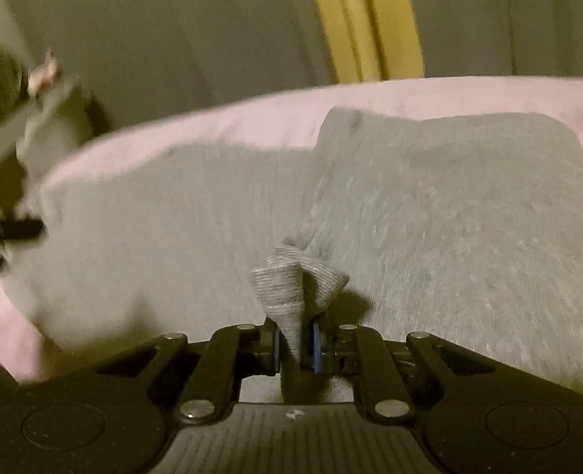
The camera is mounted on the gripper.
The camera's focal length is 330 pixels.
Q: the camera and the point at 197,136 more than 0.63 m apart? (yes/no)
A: no
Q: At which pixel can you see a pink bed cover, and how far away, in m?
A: 488,94, 0.340 m
